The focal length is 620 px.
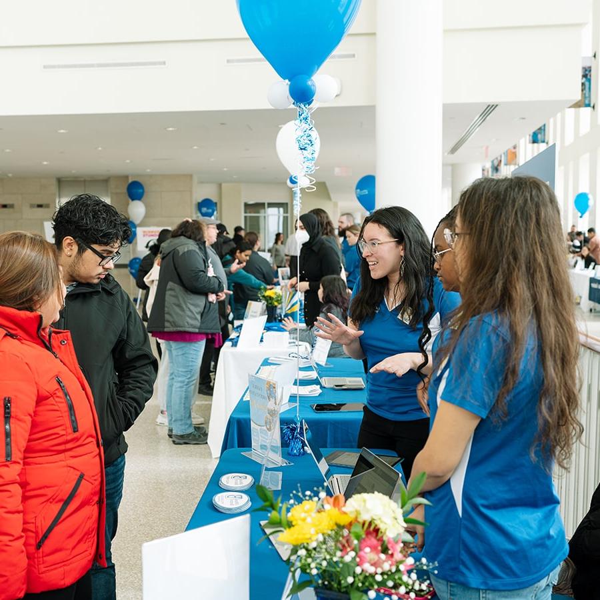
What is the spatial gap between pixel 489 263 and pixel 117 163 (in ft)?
41.5

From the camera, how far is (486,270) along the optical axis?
1.08 metres

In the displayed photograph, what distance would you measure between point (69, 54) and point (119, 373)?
673cm

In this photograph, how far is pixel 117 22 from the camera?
23.9 feet

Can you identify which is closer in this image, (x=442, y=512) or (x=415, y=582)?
(x=415, y=582)

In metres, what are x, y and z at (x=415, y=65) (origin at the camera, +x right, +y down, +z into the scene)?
(1.18, -2.39, 6.30)

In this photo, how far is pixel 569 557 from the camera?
66.7 inches

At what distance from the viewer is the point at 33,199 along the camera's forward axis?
611 inches

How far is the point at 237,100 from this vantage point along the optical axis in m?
7.34

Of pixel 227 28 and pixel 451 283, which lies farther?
pixel 227 28

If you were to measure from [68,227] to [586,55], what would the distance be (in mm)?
20313

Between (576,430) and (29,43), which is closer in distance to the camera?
(576,430)

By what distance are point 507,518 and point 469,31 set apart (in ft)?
22.8

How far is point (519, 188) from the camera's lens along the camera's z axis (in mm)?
1091

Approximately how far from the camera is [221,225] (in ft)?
22.1

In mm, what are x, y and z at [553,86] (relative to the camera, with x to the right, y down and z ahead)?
(2811, -2368, 6844)

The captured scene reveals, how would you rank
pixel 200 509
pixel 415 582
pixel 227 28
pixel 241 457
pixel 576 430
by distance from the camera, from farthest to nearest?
1. pixel 227 28
2. pixel 241 457
3. pixel 200 509
4. pixel 576 430
5. pixel 415 582

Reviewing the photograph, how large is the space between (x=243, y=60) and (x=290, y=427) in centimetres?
612

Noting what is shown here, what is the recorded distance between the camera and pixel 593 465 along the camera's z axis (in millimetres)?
2418

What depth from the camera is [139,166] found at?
13.4 m

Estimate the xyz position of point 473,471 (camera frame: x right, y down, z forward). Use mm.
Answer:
(310, 305, 1103)

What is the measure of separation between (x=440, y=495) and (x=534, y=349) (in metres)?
0.33

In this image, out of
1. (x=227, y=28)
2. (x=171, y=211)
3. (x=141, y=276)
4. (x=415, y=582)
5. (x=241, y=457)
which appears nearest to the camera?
(x=415, y=582)
